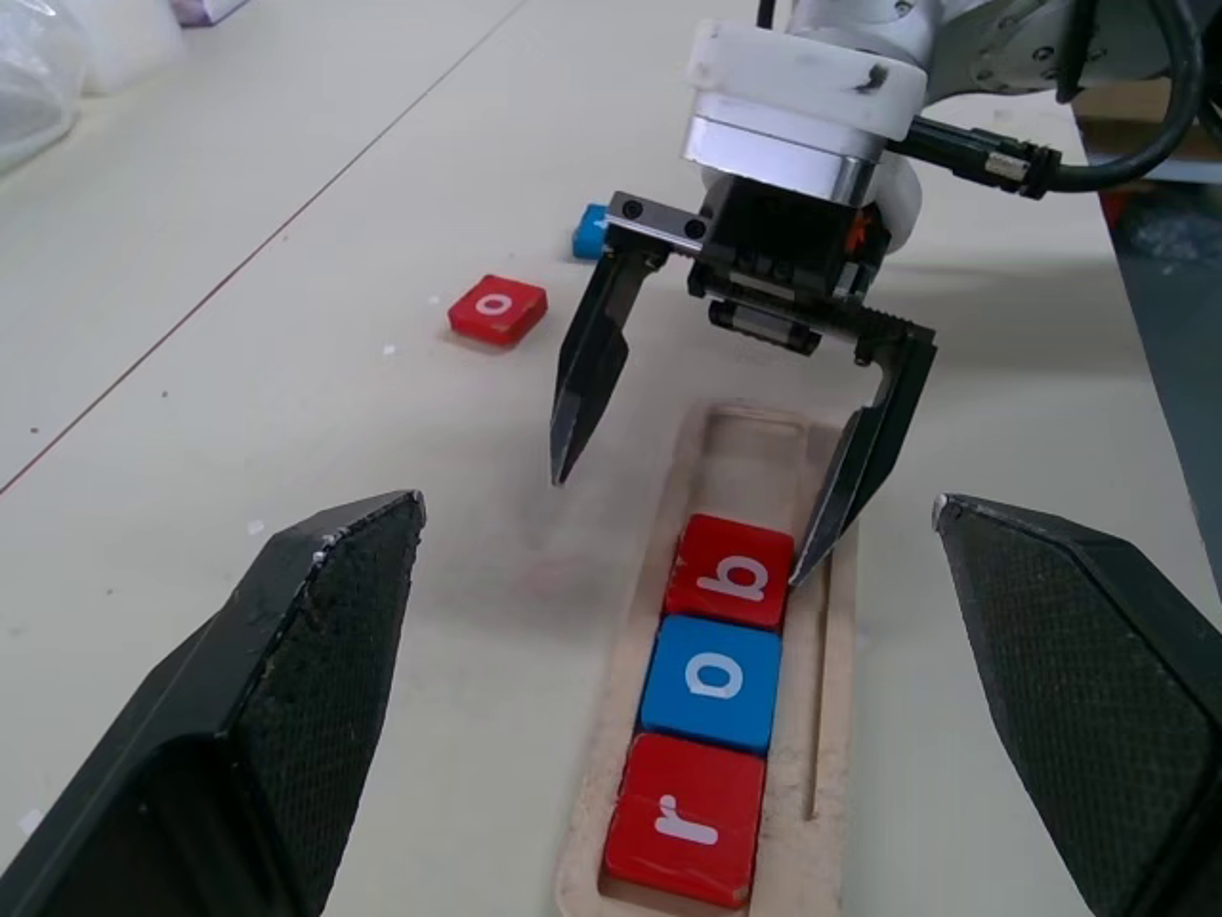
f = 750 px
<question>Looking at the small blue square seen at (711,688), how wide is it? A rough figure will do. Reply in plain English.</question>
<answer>3 cm or so.</answer>
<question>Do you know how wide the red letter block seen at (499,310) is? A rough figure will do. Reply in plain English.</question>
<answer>Somewhere near 3 cm.</answer>
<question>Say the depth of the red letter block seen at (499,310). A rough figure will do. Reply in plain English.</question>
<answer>That's 29 cm.</answer>
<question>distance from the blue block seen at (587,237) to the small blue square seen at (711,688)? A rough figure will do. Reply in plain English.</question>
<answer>Around 21 cm, point to point.</answer>
